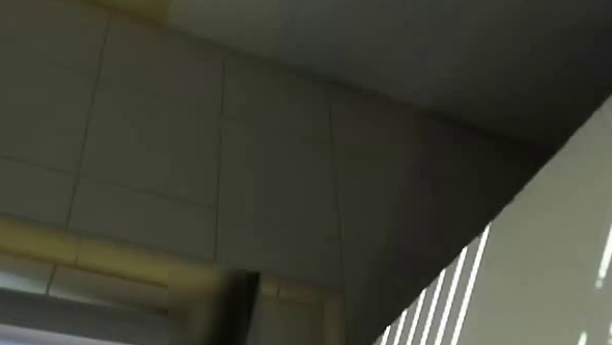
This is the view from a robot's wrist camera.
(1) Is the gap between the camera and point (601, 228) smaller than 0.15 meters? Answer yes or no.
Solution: No.
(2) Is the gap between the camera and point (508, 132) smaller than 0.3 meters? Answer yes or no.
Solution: No.
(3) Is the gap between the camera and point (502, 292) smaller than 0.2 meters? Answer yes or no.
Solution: No.
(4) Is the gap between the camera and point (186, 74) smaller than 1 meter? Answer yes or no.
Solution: Yes.
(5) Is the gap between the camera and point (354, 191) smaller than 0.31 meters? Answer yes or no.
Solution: No.
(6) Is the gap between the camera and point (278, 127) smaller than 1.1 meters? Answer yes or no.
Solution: Yes.
